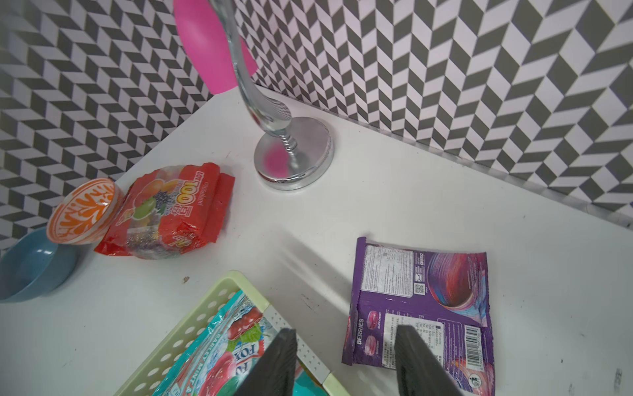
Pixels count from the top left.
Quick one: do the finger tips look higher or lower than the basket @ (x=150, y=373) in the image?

higher

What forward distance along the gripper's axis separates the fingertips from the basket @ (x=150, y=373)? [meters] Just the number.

0.073

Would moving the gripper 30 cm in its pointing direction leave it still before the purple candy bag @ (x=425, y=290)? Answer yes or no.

no

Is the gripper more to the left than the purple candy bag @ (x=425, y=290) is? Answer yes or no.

yes

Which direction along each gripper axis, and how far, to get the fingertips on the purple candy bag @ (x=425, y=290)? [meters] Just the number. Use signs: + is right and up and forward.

[0.113, -0.118, 0.139]

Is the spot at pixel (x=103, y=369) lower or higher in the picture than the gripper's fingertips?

lower

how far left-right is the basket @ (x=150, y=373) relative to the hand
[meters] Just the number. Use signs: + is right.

-0.195

